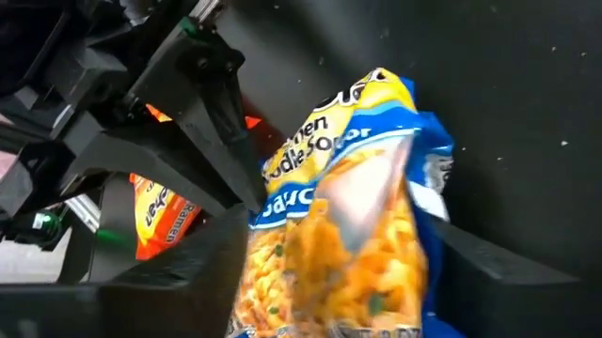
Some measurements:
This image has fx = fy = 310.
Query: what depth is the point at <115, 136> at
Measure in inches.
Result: 5 inches.
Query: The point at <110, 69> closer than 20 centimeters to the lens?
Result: Yes.
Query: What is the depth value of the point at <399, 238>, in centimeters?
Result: 8 centimeters.
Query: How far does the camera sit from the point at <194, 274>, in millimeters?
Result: 62 millimeters.
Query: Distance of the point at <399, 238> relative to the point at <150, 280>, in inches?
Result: 2 inches.
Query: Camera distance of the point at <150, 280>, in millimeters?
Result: 58 millimeters.
